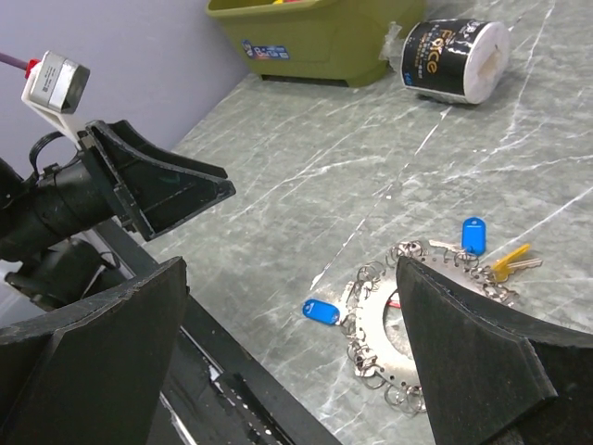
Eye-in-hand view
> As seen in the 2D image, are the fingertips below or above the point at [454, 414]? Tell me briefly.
The fingertips appear above the point at [454, 414] in the 2D image.
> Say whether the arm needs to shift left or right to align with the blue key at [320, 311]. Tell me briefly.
The blue key at [320, 311] is positioned to the gripper's right.
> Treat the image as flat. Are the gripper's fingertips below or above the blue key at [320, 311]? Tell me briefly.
In the image, the gripper's fingertips are above the blue key at [320, 311].
